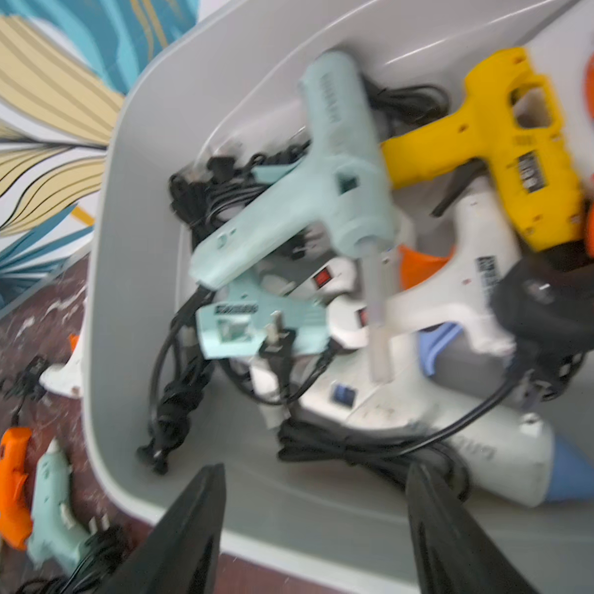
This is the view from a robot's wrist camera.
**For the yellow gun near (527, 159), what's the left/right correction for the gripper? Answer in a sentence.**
Relative to the jaws, the side-to-side position of the yellow gun near (527, 159) is 113 mm right.

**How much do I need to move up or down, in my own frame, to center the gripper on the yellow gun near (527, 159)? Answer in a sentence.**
From the hand camera's perspective, the yellow gun near (527, 159) is offset from the gripper centerline by 67 mm up.

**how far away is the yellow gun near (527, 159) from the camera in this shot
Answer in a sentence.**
From where the picture was taken, the yellow gun near (527, 159) is about 179 mm away.

